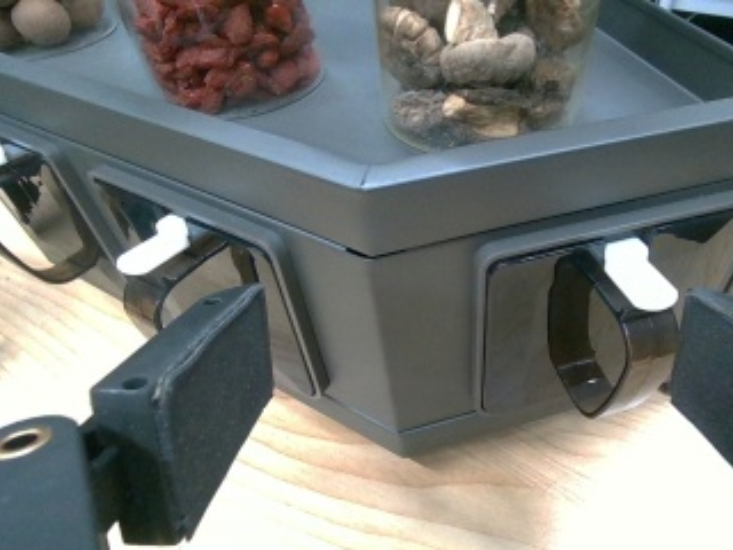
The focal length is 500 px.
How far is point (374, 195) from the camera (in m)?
0.11
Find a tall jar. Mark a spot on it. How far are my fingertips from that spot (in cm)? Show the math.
Where the fingertips would meet: at (466, 303), depth ~ 11.2 cm
Tall jar: at (484, 58), depth ~ 12.7 cm
Forward = object depth - fingertip depth = 12.7 - 11.2 = 1.5 cm
Right of the fingertips ~ 0.6 cm
Down from the fingertips ~ -6.2 cm
Total distance = sqrt(forward**2 + right**2 + down**2) = sqrt(1.5**2 + 0.6**2 + (-6.2)**2) = 6.4 cm
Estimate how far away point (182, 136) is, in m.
0.13
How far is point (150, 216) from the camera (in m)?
0.16
